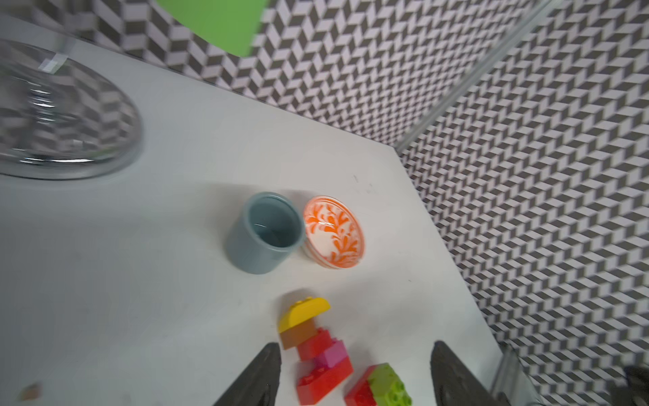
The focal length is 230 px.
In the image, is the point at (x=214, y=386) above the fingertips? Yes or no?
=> No
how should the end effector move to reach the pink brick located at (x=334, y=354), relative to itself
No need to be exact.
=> Left: 1 cm, down: 18 cm, forward: 12 cm
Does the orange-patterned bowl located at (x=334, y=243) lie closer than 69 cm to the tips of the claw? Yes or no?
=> Yes
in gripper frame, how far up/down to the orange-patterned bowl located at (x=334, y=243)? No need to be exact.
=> Down: 13 cm
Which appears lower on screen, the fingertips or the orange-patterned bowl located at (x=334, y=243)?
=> The fingertips
